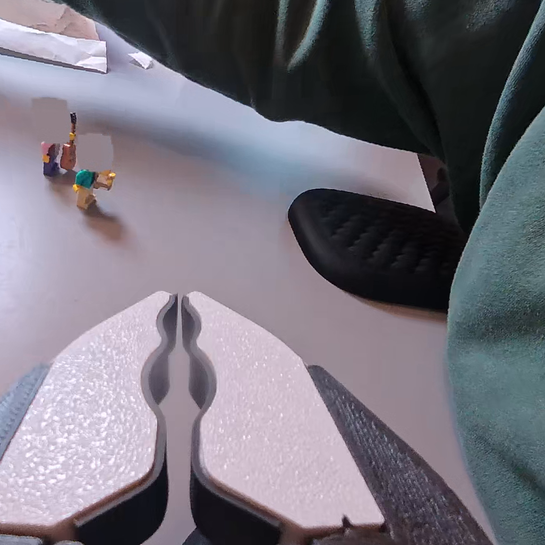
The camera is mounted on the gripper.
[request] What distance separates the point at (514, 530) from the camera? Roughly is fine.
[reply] 22 centimetres
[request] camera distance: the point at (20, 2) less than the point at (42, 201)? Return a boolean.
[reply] false
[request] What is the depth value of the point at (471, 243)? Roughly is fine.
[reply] 30 centimetres
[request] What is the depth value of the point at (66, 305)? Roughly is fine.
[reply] 21 centimetres
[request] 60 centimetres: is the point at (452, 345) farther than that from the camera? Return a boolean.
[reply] false
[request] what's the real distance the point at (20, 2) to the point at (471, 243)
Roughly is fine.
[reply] 49 centimetres
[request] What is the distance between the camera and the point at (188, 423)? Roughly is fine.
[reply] 19 centimetres
